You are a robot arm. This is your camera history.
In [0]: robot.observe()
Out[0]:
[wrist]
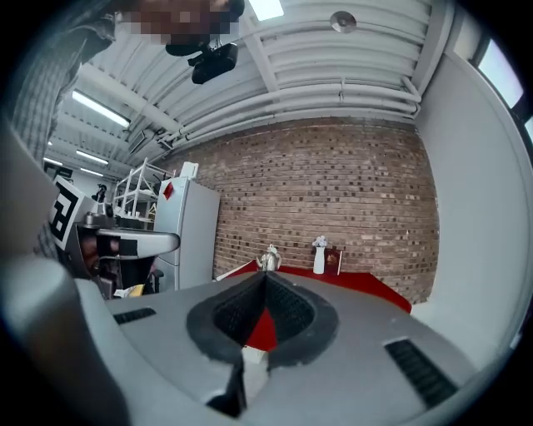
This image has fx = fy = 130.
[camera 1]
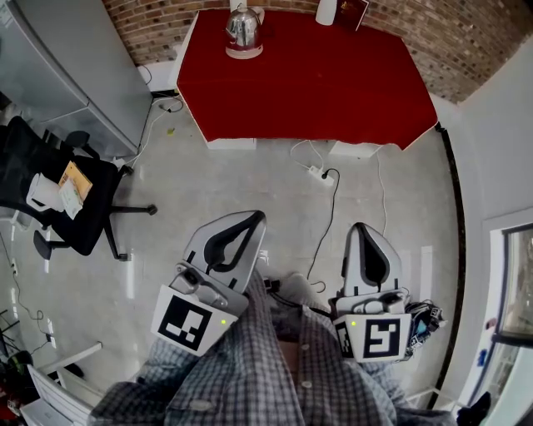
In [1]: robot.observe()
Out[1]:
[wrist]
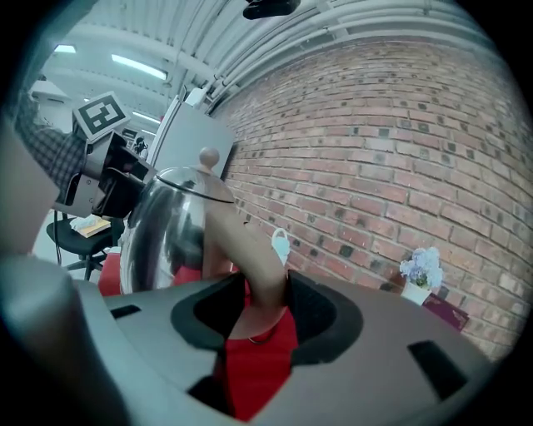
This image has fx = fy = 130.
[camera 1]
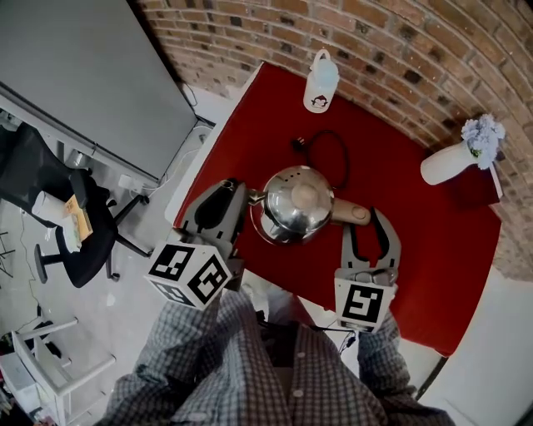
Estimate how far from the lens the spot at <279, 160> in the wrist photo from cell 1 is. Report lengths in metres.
0.65 m
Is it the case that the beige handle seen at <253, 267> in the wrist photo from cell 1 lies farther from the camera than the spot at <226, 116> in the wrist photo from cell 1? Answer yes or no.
No
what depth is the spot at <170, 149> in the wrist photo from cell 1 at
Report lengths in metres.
0.65 m
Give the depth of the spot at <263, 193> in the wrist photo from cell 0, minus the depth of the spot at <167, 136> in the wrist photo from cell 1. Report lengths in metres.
0.80 m
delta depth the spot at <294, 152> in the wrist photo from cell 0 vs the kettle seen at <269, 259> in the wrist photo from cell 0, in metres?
0.51 m
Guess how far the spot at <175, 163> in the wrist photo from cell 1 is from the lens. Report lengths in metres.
0.70 m
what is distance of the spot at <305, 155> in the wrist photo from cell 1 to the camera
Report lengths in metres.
0.55 m
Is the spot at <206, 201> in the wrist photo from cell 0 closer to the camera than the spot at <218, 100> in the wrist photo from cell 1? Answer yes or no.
Yes
